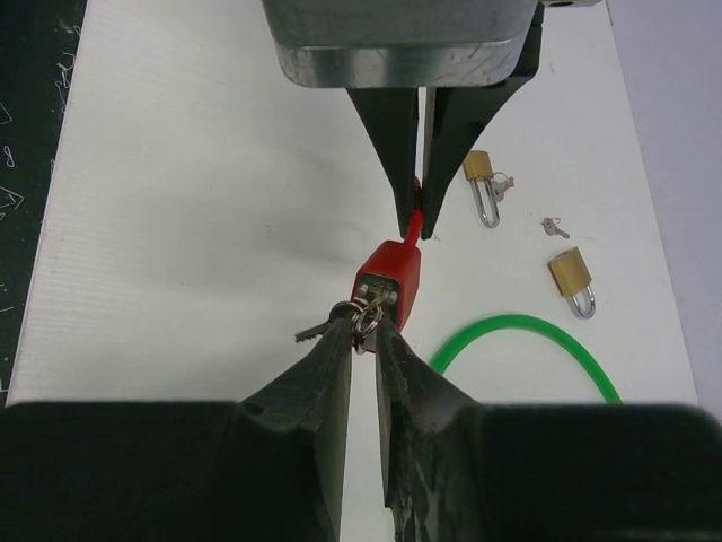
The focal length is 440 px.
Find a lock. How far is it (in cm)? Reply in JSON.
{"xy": [568, 268], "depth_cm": 44.3}
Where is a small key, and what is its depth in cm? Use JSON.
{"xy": [549, 223], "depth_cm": 46.7}
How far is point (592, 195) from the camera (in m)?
0.539
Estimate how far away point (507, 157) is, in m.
0.460
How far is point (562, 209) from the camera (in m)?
0.492
